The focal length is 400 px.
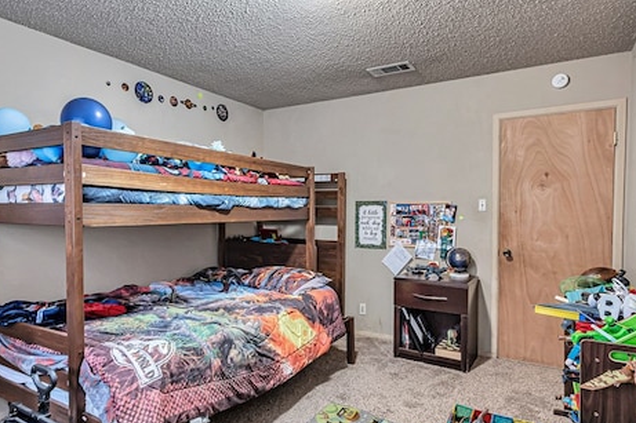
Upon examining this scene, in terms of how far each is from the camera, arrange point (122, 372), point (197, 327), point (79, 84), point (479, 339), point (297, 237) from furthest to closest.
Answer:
point (297, 237), point (479, 339), point (79, 84), point (197, 327), point (122, 372)

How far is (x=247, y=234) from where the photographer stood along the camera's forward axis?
4.41 meters

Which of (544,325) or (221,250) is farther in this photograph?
(221,250)

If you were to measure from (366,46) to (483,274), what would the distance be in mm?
2165

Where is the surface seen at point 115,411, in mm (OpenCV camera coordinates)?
(-830, 819, 1592)

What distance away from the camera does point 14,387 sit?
6.51 feet

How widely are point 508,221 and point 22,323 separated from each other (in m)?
3.47

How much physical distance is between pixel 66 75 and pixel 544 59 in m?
3.57

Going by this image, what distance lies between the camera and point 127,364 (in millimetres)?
1670

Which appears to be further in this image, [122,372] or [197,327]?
[197,327]

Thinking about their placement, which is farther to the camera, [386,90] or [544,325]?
[386,90]

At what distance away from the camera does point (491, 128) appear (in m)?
3.46

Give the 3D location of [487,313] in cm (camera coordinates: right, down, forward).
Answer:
(149, 90, 348)

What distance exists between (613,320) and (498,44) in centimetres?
203

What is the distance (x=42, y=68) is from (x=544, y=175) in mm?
3810

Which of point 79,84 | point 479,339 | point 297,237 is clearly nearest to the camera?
point 79,84

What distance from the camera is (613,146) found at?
3.03 meters

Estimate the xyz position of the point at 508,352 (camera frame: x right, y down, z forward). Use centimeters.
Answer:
(164, 122, 340)

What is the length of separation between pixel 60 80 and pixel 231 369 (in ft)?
7.55

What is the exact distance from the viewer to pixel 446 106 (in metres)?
3.66

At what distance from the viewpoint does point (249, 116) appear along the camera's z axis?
14.7ft

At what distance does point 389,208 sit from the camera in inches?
154

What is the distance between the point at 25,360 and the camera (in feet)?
6.28
